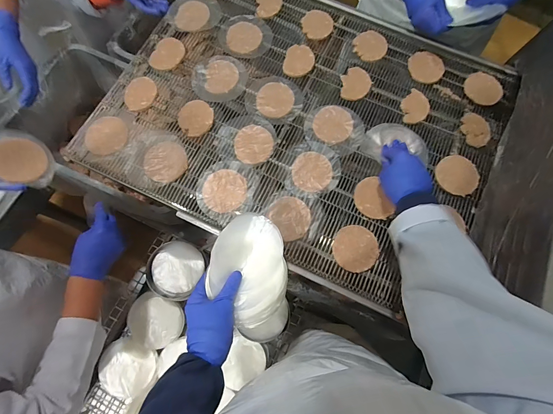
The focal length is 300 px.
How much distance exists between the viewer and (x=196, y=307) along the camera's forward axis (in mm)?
437

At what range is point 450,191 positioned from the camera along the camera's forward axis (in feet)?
1.948

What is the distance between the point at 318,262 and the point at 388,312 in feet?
0.482

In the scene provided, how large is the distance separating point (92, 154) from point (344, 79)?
56.0 cm

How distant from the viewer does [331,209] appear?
0.582 metres

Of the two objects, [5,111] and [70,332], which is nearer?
[70,332]

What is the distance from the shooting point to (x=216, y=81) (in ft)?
2.129

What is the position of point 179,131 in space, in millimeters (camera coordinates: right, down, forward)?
(-201, -157, 616)

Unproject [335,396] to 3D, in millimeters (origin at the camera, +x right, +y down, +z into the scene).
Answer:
(43, 139, 217)

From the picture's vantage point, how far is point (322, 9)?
2.375ft

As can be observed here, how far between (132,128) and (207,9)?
34.3 centimetres

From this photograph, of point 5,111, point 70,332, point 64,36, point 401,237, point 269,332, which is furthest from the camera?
point 64,36

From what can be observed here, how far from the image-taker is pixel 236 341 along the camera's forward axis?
79.1 cm

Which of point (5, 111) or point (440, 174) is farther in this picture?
point (5, 111)

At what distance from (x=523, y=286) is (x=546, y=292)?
0.035 meters

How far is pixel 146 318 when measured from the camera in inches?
30.33

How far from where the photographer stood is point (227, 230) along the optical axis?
17.83 inches

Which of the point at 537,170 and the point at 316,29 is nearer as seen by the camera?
the point at 537,170

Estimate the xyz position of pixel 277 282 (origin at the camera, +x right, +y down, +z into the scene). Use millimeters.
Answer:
(1, 111, 437)

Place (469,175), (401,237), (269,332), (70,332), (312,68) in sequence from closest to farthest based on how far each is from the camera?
1. (401,237)
2. (70,332)
3. (469,175)
4. (312,68)
5. (269,332)

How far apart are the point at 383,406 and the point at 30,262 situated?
0.732 metres

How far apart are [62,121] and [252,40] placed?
67.1 centimetres

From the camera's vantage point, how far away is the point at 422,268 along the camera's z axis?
0.397m
